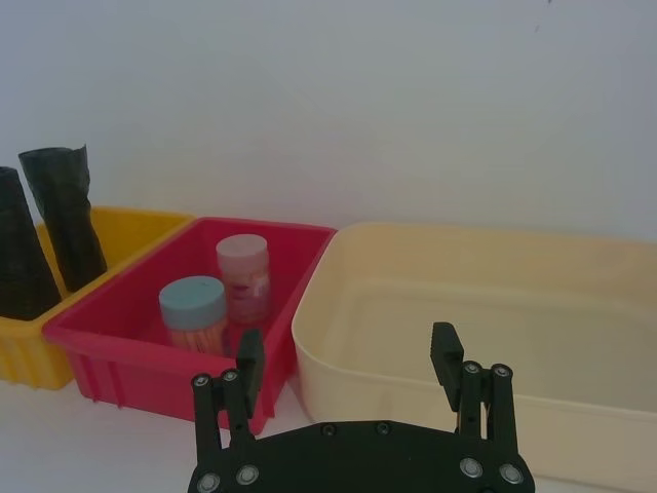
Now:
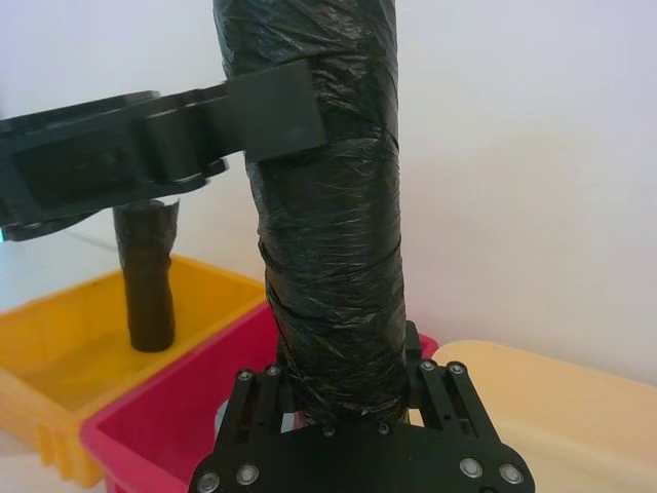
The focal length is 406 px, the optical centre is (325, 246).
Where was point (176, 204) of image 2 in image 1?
[83, 149]
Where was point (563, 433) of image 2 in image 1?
[440, 280]
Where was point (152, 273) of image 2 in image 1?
[74, 215]
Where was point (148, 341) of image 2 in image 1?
[83, 281]
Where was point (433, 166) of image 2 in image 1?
[311, 83]
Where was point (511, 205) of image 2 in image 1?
[377, 106]
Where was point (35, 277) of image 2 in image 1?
out of view
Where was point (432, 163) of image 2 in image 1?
[309, 80]
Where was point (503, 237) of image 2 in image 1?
[375, 135]
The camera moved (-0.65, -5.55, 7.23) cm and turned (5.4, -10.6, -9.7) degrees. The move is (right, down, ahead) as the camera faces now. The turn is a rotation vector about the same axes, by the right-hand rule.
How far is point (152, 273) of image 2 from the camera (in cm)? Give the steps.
Match in image 1: (74, 215)
Lens distortion: small
Without the rotation = (74, 215) rotated by (-5.4, 10.6, 9.7) degrees = (174, 222)
Parallax in y = 222 - 273 = -51 px
Pixels from centre = 222 - 246 = -24 px
Depth = (focal length × move down - pixels from centre × move ahead) / parallax = (406 × (-5.55) - (-24) × 7.23) / (-51) = (-2253.3 - (-173.52)) / (-51) = -2079.78 / (-51) = 40.8 cm
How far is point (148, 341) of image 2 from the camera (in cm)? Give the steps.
Match in image 1: (83, 281)
Lens distortion: small
Without the rotation = (83, 281) rotated by (-5.4, 10.6, 9.7) degrees = (169, 283)
Parallax in y = 283 - 341 = -58 px
Pixels from centre = 283 - 246 = 37 px
Depth = (focal length × move down - pixels from centre × move ahead) / parallax = (406 × (-5.55) - 37 × 7.23) / (-58) = (-2253.3 - 267.51) / (-58) = -2520.81 / (-58) = 43.5 cm
